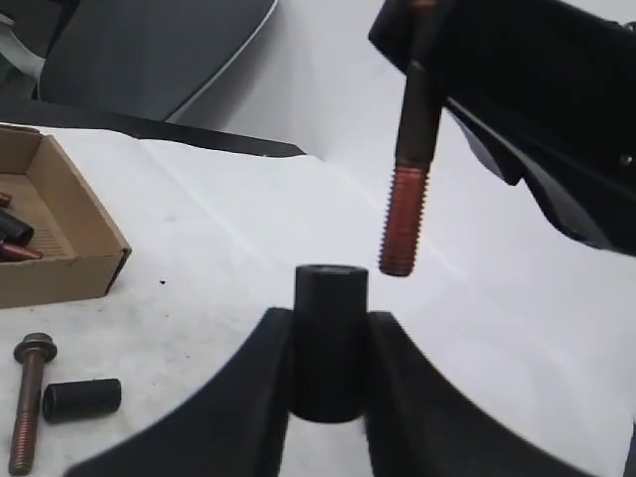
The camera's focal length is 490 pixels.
Let me know the depth of pixel (523, 26).
[A] 10.4 centimeters [B] 7.3 centimeters [C] 5.1 centimeters [D] 15.0 centimeters
-> A
Is pixel (339, 46) nearer to the camera than pixel (509, 140), or the other way round?
[A] pixel (509, 140) [B] pixel (339, 46)
-> A
If you measured straight from the bolt at pixel (404, 224) to the upright black sleeve at pixel (330, 292) with a ruler, what would you get?
-> 2.3 centimeters
is pixel (363, 294) nearer to camera compared to pixel (38, 155)
[A] No [B] Yes
-> B
From where this photo was taken, how far away is the bolt at pixel (404, 224)?
[A] 5.4 centimeters [B] 10.9 centimeters
-> B
Estimate the distance from the camera to the upright black sleeve at pixel (330, 292).
[A] 10.7 centimeters [B] 21.0 centimeters
-> A
Range to pixel (344, 310)?
[A] 10.6 centimeters [B] 16.2 centimeters
-> A
